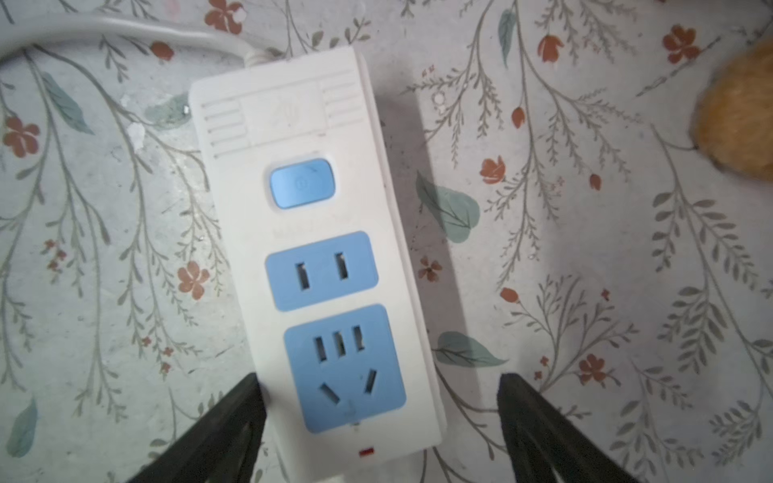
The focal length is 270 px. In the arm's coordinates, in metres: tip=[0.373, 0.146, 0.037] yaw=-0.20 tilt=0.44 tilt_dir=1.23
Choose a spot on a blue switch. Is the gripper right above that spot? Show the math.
Blue switch: at (302, 183)
Spot straight below the gripper: (385, 390)
Offset right in the picture ~ -0.028 m
Offset up in the picture ~ 0.067 m
Picture right, in the arm's axes = (cos(yaw), sin(yaw)) = (cos(-0.20), sin(-0.20)) = (0.980, -0.199)
Picture up, in the arm's axes = (-sin(yaw), cos(yaw)) = (0.199, 0.980)
Move = offset right * picture right + offset up * picture up = -0.028 * (0.980, -0.199) + 0.067 * (0.199, 0.980) = (-0.014, 0.071) m
Goal = tip + move = (0.373, 0.146) + (-0.014, 0.071) = (0.359, 0.217) m
Length of the move = sqrt((-0.014)**2 + 0.071**2) = 0.072 m
Lined up (within 0.02 m)? 0.072 >= 0.02, so no
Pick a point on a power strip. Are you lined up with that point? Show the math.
Power strip: at (288, 129)
Spot straight below the gripper: (385, 390)
Offset right in the picture ~ -0.032 m
Offset up in the picture ~ 0.082 m
Picture right, in the arm's axes = (cos(yaw), sin(yaw)) = (cos(-0.20), sin(-0.20)) = (0.980, -0.199)
Picture up, in the arm's axes = (-sin(yaw), cos(yaw)) = (0.199, 0.980)
Move = offset right * picture right + offset up * picture up = -0.032 * (0.980, -0.199) + 0.082 * (0.199, 0.980) = (-0.015, 0.087) m
Goal = tip + move = (0.373, 0.146) + (-0.015, 0.087) = (0.358, 0.233) m
Length of the move = sqrt((-0.015)**2 + 0.087**2) = 0.088 m
Lined up (within 0.02 m)? 0.088 >= 0.02, so no
